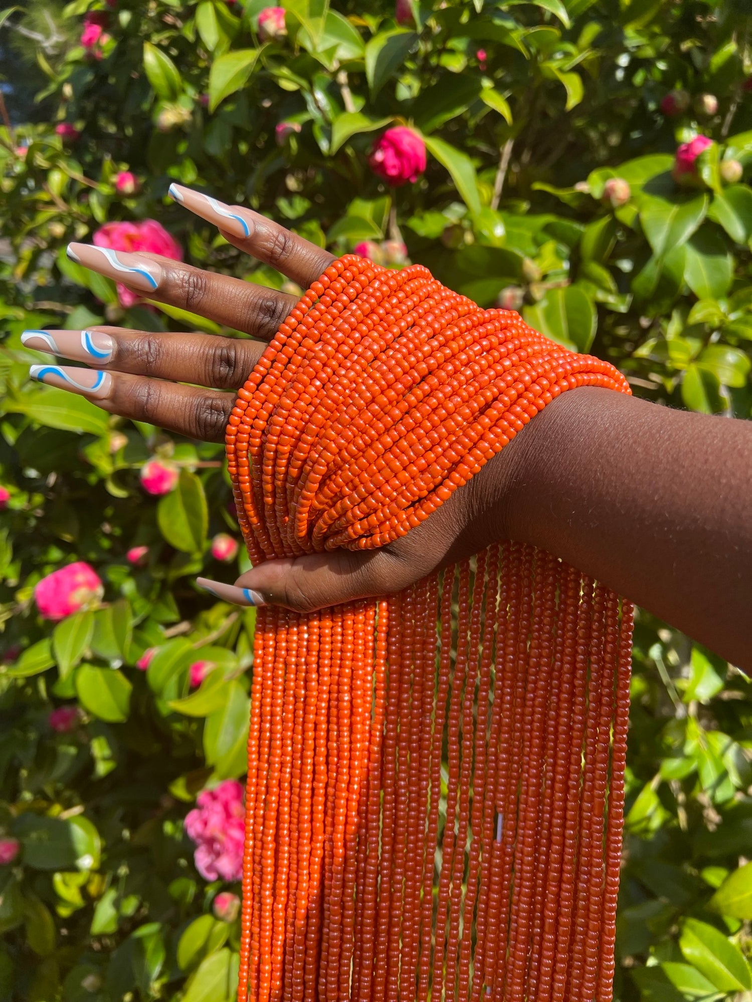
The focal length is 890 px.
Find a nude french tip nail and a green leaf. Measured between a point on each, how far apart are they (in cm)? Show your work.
Nude french tip nail: pixel (118, 265), depth: about 34.2 cm
Green leaf: pixel (227, 732), depth: about 47.8 cm
Offset in the image plane: about 21.6 cm
Depth offset = 47.8 - 34.2 = 13.6 cm
Straight-line distance = sqrt(offset in the image plane^2 + depth offset^2) = sqrt(21.6^2 + 13.6^2) = 25.5 cm
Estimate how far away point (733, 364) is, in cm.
48.4
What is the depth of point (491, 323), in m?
0.343
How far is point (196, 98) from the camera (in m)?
0.576
